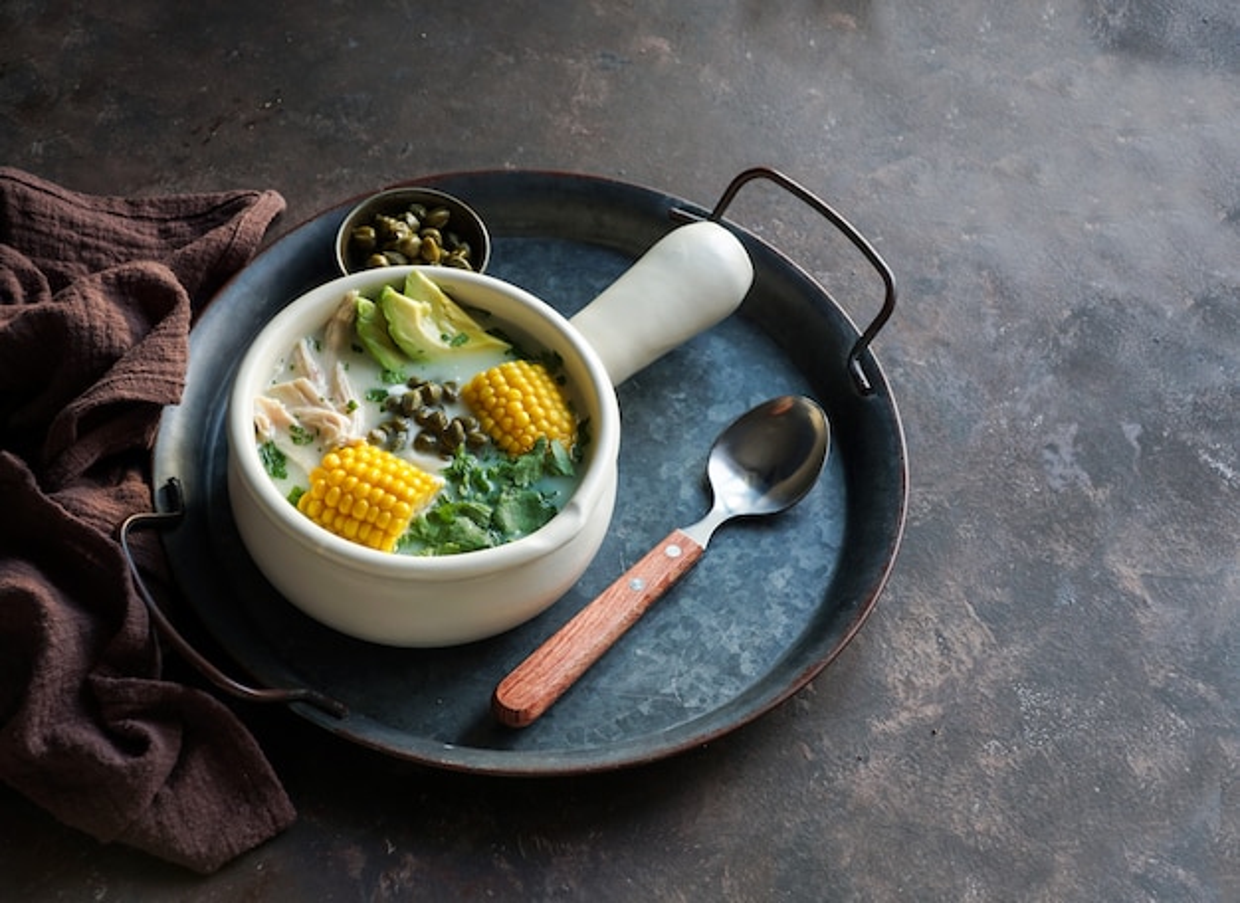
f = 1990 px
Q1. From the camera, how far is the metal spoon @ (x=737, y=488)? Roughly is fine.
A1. 814 millimeters

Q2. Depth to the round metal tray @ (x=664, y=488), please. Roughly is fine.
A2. 819 millimeters

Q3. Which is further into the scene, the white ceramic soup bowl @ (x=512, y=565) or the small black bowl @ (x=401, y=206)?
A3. The small black bowl

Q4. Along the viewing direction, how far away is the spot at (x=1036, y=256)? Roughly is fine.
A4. 967 millimeters

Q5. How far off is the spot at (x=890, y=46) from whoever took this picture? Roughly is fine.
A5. 1063 millimeters

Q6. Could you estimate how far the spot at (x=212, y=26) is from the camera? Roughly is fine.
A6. 1001 millimeters

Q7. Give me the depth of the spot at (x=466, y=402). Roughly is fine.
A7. 784 millimeters

